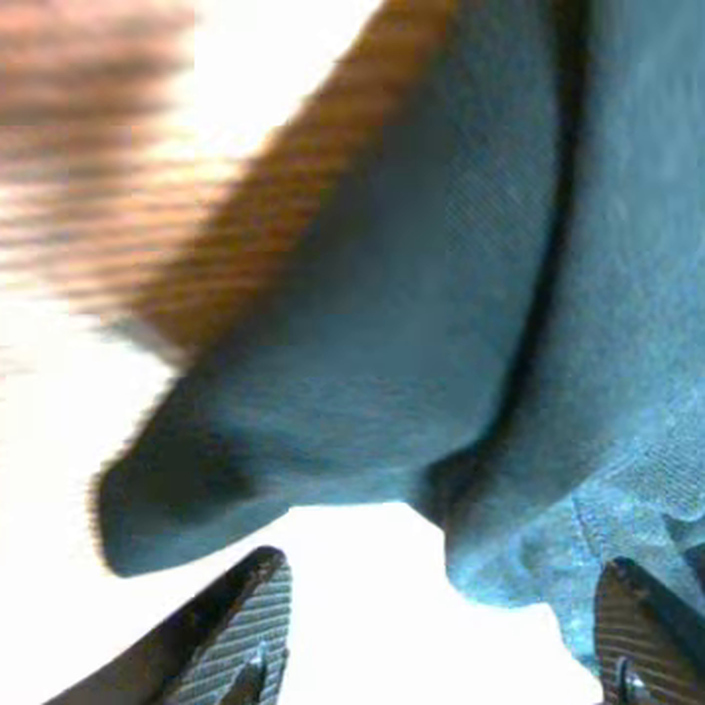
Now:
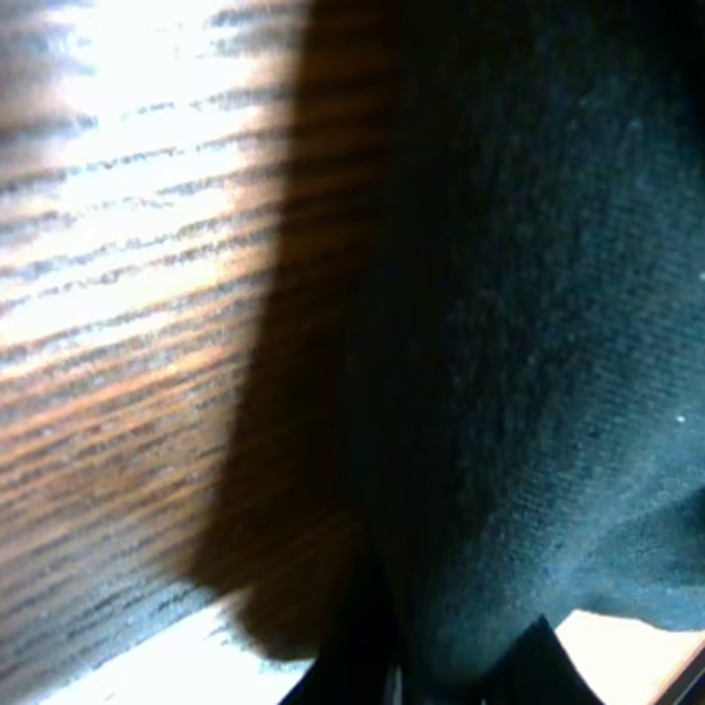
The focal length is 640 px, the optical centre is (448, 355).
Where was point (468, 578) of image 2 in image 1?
moved
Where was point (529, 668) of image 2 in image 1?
on the gripper
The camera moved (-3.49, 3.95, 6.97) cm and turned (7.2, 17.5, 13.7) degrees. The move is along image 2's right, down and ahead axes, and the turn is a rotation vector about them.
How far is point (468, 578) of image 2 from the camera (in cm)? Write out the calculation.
Same point in image 1: it moved, so can't triangulate
Estimated depth: about 6.8 cm
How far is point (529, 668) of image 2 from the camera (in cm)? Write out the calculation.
Same point in image 1: it moves with the camera, so can't triangulate
Estimated depth: about 6.0 cm
